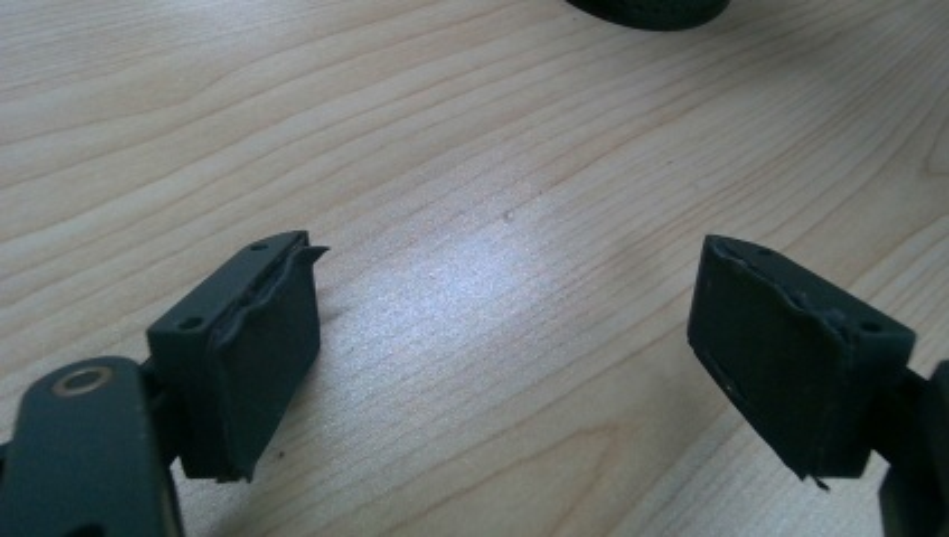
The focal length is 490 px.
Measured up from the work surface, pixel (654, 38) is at 0.0cm.
